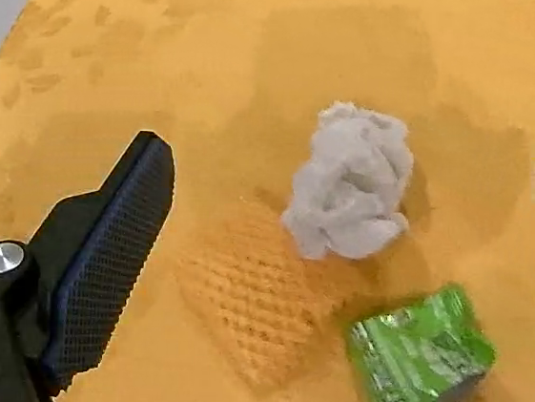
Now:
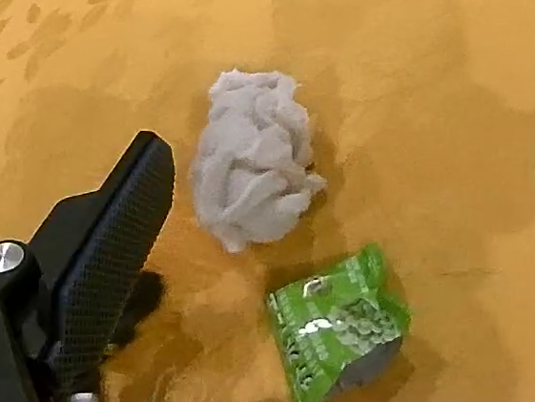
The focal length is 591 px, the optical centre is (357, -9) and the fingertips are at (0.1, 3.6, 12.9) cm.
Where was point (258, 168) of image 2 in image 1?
[346, 199]
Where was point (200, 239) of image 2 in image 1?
[282, 263]
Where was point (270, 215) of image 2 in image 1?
[358, 247]
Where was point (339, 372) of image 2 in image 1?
[431, 400]
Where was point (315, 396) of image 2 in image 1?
out of view
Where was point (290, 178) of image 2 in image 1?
[378, 212]
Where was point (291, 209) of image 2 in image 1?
[378, 243]
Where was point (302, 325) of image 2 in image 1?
[394, 353]
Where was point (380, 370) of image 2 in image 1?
[455, 401]
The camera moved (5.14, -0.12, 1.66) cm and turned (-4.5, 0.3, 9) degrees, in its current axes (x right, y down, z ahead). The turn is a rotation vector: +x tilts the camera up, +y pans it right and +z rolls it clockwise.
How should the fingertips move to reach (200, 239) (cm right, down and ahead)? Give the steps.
Match in image 1: (282, 263)
Lens distortion: too large to triangulate
Estimated depth ≈ 24.0 cm
Right of the camera ≈ -7.0 cm
Down from the camera ≈ 11.0 cm
From the fingertips = (right, down, depth) - fingertips = (-7.0, 11.0, 24.0) - (0.1, 3.6, 12.9) = (-7.1, 7.4, 11.1) cm
Would closing now pinch that exact spot? no
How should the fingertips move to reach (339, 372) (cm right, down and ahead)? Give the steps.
Match in image 1: (431, 400)
Lens distortion: too large to triangulate
Estimated depth ≈ 16.2 cm
Right of the camera ≈ -0.6 cm
Down from the camera ≈ 12.3 cm
From the fingertips = (right, down, depth) - fingertips = (-0.6, 12.3, 16.2) - (0.1, 3.6, 12.9) = (-0.7, 8.7, 3.3) cm
Would closing now pinch that exact spot? no
